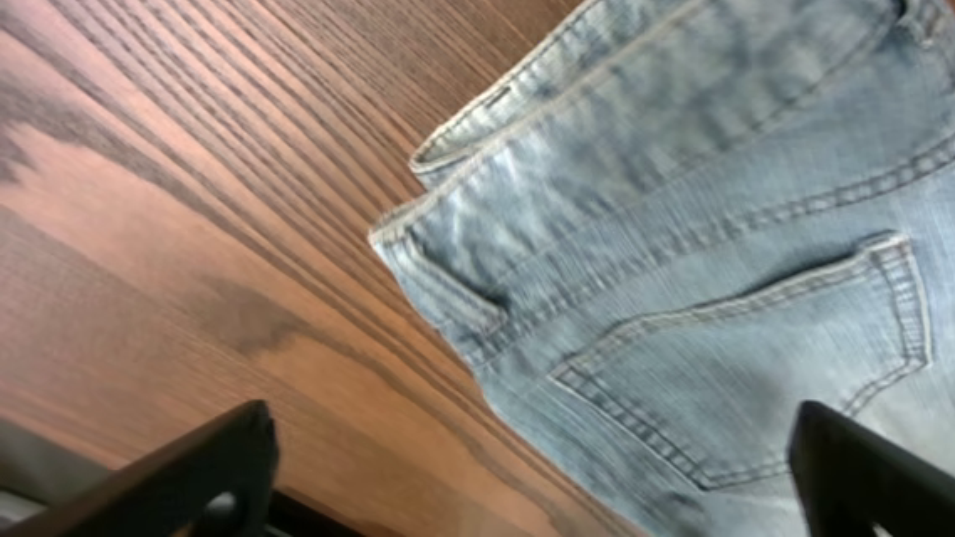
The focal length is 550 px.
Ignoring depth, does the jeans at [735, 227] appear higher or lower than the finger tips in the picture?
higher
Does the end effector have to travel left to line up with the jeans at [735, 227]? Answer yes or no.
no
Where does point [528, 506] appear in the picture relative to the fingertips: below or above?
below
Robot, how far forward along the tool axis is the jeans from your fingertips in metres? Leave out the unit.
0.12
